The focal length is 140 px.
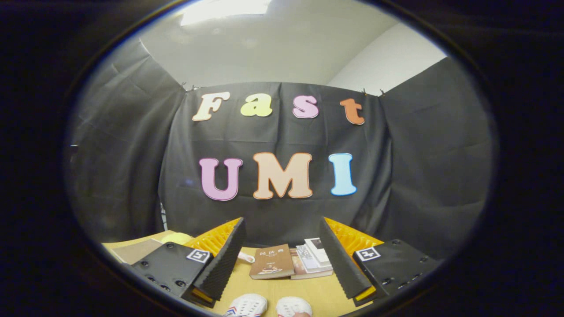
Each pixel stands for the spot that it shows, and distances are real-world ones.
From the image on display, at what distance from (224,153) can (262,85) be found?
2.470ft

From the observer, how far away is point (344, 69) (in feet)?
6.282

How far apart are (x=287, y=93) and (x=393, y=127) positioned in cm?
94.1

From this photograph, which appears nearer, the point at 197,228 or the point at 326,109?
the point at 197,228

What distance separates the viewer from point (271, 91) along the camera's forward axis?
105.8 centimetres

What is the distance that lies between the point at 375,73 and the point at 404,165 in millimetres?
1426

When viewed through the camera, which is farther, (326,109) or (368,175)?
(326,109)

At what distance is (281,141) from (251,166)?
0.887ft

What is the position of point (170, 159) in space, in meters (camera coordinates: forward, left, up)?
(0.850, 0.880, 0.039)

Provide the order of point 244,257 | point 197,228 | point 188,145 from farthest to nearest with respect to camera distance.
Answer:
point 188,145
point 197,228
point 244,257

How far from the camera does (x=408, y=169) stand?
2.444 feet

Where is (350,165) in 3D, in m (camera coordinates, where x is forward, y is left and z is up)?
(0.920, -0.442, -0.013)

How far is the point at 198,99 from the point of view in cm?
104.3

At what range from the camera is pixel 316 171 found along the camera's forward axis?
916 millimetres

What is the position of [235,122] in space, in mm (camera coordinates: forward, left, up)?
(987, 368, 352)

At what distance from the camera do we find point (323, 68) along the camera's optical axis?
2079mm

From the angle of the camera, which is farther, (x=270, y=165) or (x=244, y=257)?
(x=270, y=165)

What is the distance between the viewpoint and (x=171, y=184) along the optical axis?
82.1cm

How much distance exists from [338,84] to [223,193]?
2663 mm

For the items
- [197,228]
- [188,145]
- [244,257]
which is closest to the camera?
[244,257]

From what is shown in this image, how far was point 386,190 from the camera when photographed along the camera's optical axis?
858 millimetres

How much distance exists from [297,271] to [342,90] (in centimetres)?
152.3

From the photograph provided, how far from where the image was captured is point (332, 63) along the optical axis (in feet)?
6.186
